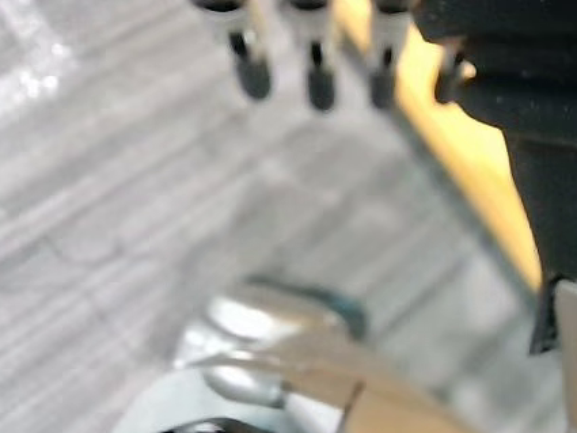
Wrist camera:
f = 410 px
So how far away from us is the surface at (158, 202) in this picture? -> 57.3cm.
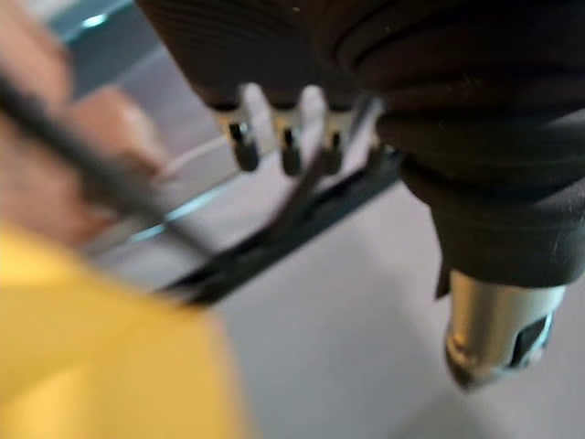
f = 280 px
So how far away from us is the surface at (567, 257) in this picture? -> 6.6cm.
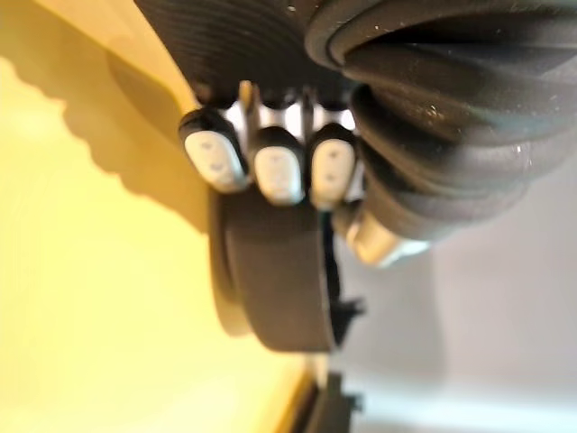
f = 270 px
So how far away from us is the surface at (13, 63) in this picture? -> 7.0cm.
